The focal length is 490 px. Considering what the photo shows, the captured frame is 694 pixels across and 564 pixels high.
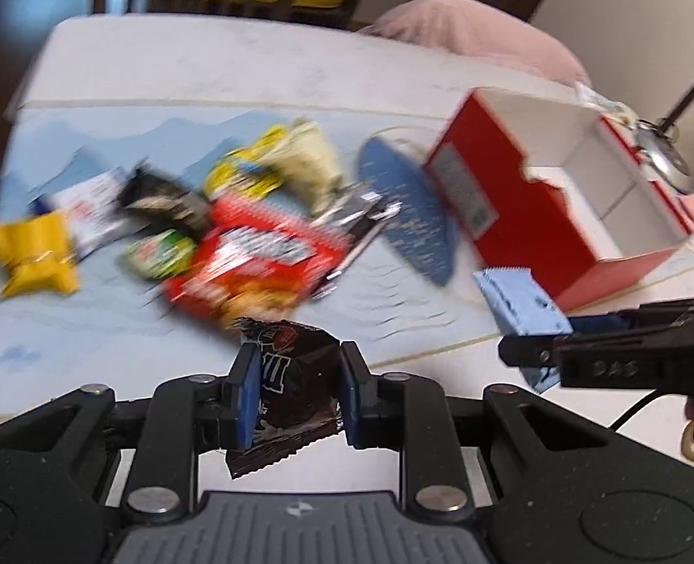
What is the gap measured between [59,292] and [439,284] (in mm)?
305

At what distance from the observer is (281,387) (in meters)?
0.143

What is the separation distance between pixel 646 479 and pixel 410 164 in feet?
1.572

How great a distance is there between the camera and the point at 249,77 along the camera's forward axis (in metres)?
0.498

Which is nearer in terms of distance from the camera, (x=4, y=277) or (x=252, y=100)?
(x=4, y=277)

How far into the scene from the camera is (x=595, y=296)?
478 mm

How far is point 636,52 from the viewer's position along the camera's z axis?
1.045 metres

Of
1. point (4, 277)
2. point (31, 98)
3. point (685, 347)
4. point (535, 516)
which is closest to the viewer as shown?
point (535, 516)

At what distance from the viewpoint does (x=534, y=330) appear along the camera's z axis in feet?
0.913

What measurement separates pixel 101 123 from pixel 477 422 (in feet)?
1.346

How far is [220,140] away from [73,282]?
0.202 metres

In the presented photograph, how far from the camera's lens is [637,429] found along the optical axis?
42.6 cm

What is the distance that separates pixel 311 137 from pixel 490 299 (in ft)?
0.681

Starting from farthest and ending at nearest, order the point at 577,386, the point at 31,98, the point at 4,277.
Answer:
1. the point at 31,98
2. the point at 4,277
3. the point at 577,386

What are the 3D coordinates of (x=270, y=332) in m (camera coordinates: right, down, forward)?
(-0.022, 0.015, 0.144)

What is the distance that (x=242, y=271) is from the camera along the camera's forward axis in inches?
12.57

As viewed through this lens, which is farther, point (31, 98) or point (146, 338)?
point (31, 98)

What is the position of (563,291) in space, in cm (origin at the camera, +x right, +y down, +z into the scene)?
(18.3, 1.1, 38.6)

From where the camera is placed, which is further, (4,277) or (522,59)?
(522,59)

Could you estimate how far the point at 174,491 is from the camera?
2.48 inches

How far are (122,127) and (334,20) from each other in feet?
6.516

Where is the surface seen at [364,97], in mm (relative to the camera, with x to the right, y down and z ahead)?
(23, -220, 560)

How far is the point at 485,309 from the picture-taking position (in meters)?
0.434
